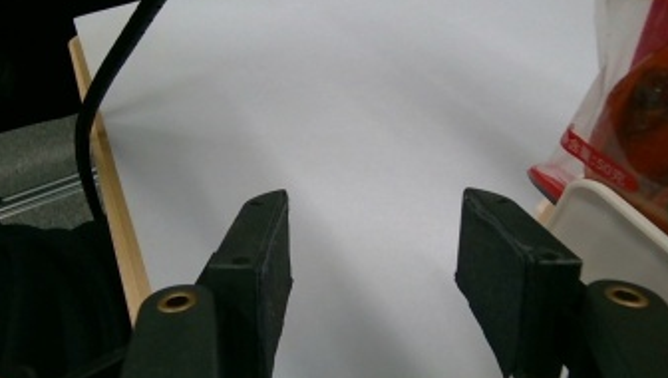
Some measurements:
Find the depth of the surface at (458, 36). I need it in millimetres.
About 396 mm

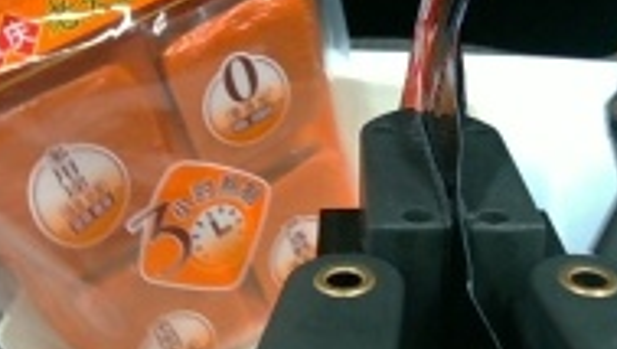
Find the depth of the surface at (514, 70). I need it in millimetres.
About 436 mm

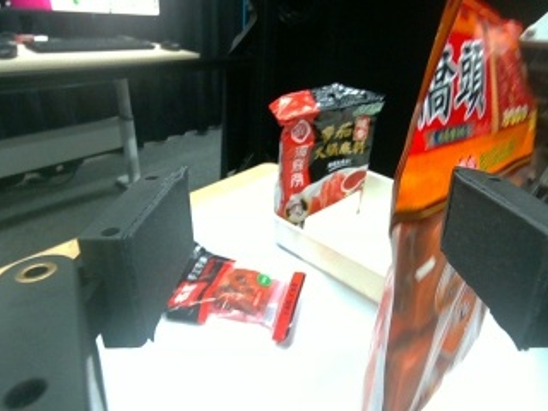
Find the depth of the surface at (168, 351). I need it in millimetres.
About 356 mm

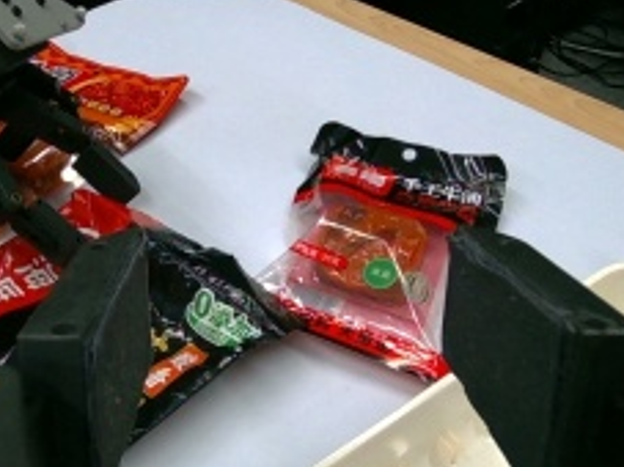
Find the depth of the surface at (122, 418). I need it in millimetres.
About 78 mm

